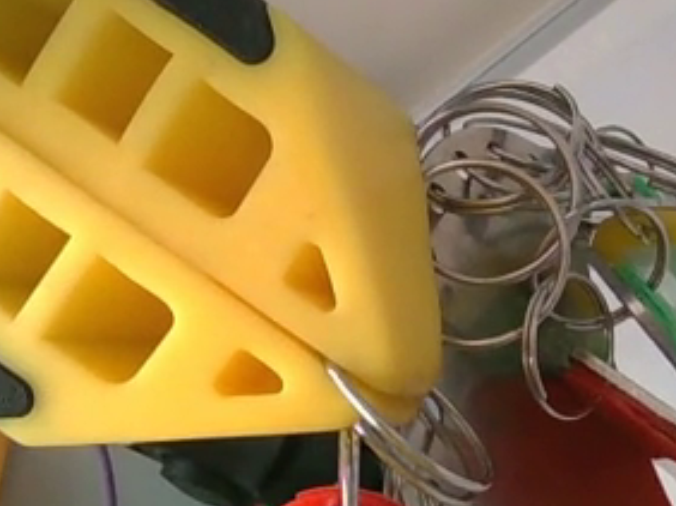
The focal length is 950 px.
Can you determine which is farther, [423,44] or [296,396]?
[423,44]

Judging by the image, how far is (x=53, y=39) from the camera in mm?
90

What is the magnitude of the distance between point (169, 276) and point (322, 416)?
1.9cm

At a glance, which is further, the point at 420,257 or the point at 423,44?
the point at 423,44

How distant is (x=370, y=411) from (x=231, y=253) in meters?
0.020

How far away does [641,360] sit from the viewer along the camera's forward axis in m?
0.458

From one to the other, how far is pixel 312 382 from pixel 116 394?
0.019 metres

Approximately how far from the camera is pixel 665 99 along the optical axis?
0.549 m

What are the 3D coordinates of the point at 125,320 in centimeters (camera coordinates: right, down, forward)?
(-2.2, 0.7, 9.7)

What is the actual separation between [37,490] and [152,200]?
70.9cm

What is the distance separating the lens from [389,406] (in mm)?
90

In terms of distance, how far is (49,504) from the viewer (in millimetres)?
715

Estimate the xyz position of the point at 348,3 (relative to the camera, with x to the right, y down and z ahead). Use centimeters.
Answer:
(0.8, -18.6, 69.6)

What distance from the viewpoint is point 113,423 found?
3.60 inches

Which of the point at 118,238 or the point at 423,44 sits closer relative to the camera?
the point at 118,238

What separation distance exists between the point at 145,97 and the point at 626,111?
511 mm

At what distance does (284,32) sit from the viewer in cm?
8.7

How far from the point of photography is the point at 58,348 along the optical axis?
92mm

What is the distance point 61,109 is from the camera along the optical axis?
0.090m

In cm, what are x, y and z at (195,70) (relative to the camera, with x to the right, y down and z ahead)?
(-1.3, -1.7, 8.8)
